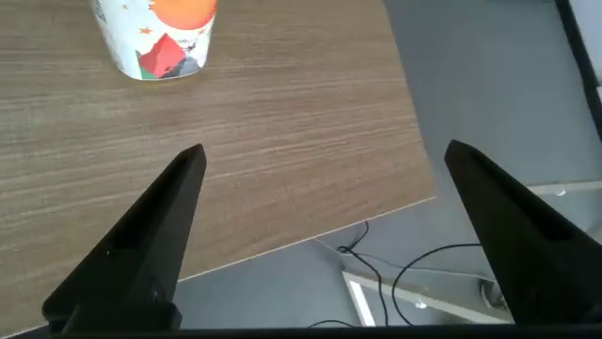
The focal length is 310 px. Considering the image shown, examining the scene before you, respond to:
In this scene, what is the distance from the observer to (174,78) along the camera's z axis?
23.0cm

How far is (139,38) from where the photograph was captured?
168mm

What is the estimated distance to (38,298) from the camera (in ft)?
0.572

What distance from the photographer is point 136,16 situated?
152 mm

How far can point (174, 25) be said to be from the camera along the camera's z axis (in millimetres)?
163

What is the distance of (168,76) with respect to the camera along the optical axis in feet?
0.702

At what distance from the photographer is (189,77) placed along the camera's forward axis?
0.234m
